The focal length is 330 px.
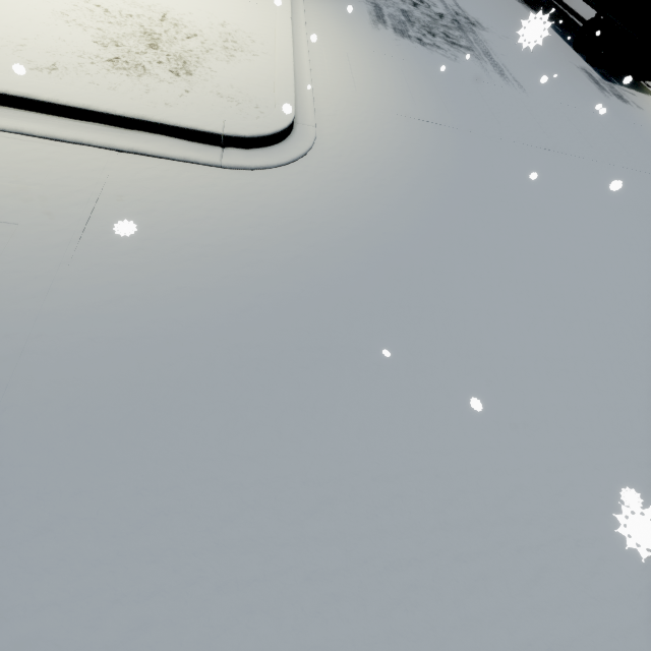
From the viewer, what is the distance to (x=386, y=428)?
320 cm

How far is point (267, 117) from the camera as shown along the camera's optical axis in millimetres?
5004

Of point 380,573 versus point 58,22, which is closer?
point 380,573

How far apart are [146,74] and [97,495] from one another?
5680mm

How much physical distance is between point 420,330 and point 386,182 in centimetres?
283

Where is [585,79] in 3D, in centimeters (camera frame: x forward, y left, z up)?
(1167, -932, 881)

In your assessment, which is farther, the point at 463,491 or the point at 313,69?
the point at 313,69

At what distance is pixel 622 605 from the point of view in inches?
113

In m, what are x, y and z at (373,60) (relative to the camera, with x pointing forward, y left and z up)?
(7.95, -1.18, 6.47)

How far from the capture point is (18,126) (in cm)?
399

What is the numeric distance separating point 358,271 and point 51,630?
13.1 feet

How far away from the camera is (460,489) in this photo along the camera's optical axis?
3068 millimetres

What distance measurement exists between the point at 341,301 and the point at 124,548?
9.57 feet

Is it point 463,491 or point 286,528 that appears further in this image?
point 463,491

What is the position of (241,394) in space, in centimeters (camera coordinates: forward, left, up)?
(303, 78, -64)

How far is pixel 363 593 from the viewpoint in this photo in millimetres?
2486

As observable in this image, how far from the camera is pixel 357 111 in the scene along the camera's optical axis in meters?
6.41

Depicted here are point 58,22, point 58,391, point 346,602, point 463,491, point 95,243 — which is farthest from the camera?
point 58,22

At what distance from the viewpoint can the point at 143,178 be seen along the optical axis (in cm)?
415

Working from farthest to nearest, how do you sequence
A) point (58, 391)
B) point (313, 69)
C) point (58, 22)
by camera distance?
1. point (313, 69)
2. point (58, 22)
3. point (58, 391)

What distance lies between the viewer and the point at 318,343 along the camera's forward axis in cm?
351

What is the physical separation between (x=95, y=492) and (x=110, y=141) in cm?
421

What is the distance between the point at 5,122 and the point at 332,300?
4.54 meters
